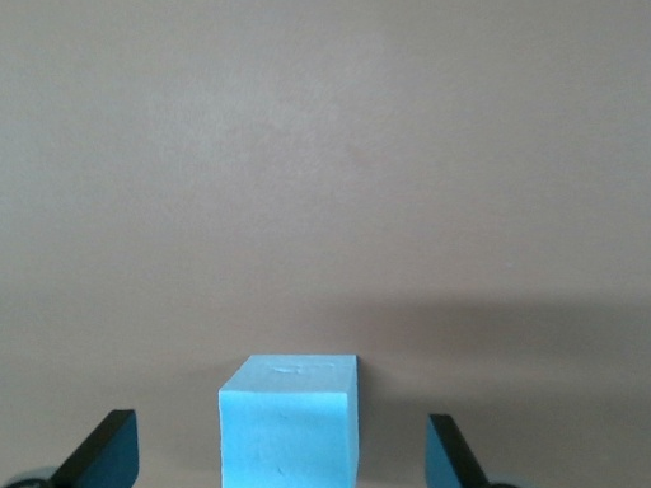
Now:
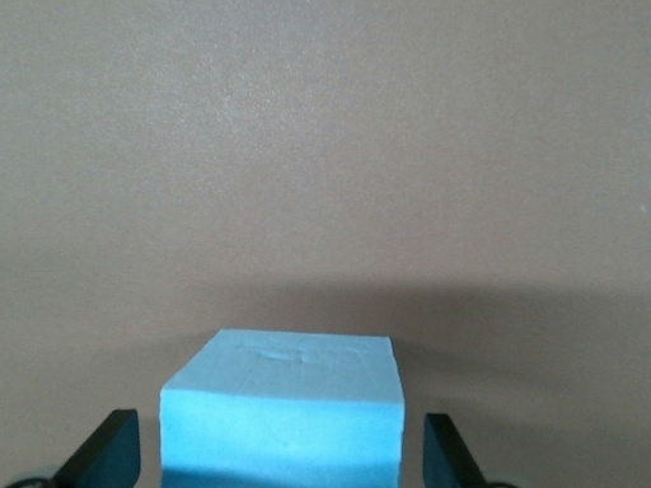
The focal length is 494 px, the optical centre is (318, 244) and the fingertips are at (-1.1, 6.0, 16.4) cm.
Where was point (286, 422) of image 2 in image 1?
[288, 406]
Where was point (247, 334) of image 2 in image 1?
[268, 357]
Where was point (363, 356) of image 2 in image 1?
[334, 367]
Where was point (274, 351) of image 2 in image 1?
[282, 367]
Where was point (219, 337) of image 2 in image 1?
[250, 360]
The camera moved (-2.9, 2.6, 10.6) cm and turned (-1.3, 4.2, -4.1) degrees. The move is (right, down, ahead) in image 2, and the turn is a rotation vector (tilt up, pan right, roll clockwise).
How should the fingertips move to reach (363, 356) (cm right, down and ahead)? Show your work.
Match in image 1: (334, 367)
Lens distortion: small
Without the rotation = (334, 367) rotated by (1.3, -4.2, 4.1) degrees = (289, 355)
Parallax in x = 289 - 363 = -74 px
Pixels from centre = 289 - 318 = -29 px
Depth = (focal length × move right - pixels from centre × move ahead) / parallax = (494 × (-2.9) - (-29) × 10.6) / (-74) = (-1432.6 - (-307.4)) / (-74) = -1125.2 / (-74) = 15.2 cm
Right of the camera = (x - centre x) × depth / focal length = (363 - 318) × 15.2 / 494 = 1.4 cm
Down from the camera = (y - centre y) × depth / focal length = (356 - 244) × 15.2 / 494 = 3.4 cm
Offset = (right, down, depth) - fingertips = (1.4, 3.4, 15.2) - (-1.1, 6.0, 16.4) = (2.5, -2.6, -1.2) cm
If I closed now, would that point be between the fingertips? no
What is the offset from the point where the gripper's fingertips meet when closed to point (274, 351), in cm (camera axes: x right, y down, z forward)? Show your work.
Match in image 1: (282, 367)
Lens distortion: small
Without the rotation = (282, 367) rotated by (1.3, -4.2, 4.1) degrees = (237, 352)
Parallax in x = 237 - 274 = -37 px
Pixels from centre = 237 - 318 = -81 px
Depth = (focal length × move right - pixels from centre × move ahead) / parallax = (494 × (-2.9) - (-81) × 10.6) / (-37) = (-1432.6 - (-858.6)) / (-37) = -574 / (-37) = 15.5 cm
Right of the camera = (x - centre x) × depth / focal length = (274 - 318) × 15.5 / 494 = -1.4 cm
Down from the camera = (y - centre y) × depth / focal length = (351 - 244) × 15.5 / 494 = 3.4 cm
Offset = (right, down, depth) - fingertips = (-1.4, 3.4, 15.5) - (-1.1, 6.0, 16.4) = (-0.3, -2.6, -0.9) cm
If I closed now, would that point be between the fingertips? no
